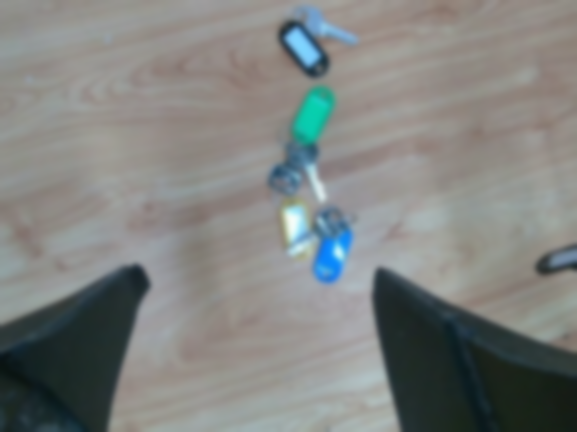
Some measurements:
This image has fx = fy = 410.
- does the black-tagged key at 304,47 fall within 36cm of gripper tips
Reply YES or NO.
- YES
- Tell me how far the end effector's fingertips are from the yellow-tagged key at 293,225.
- Approximately 16.9cm
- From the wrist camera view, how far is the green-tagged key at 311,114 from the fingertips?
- Approximately 20.0cm
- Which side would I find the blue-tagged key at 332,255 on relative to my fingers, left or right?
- Right
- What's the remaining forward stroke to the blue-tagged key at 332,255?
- Approximately 10.4cm
